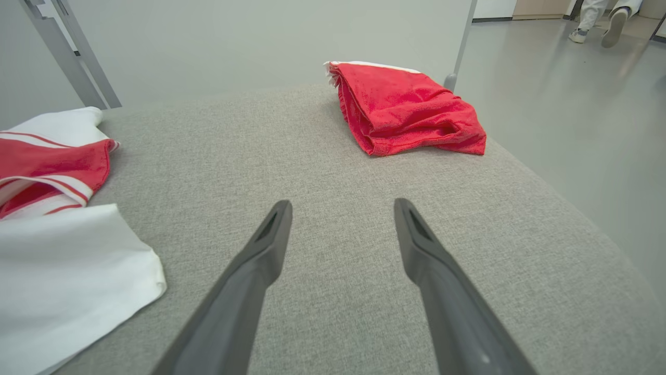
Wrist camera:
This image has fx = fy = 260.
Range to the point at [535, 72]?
around 80.3 in
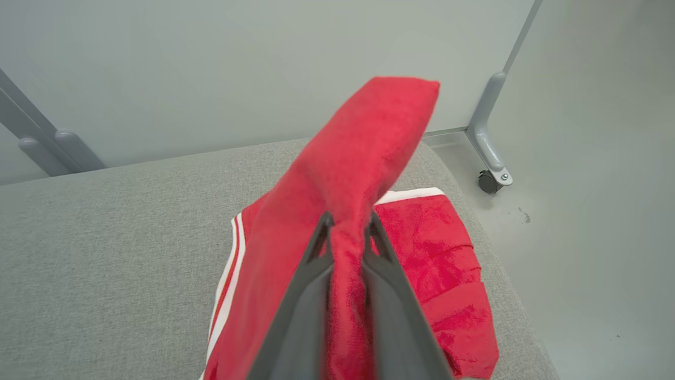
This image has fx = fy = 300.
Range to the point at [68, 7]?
around 17.2 in
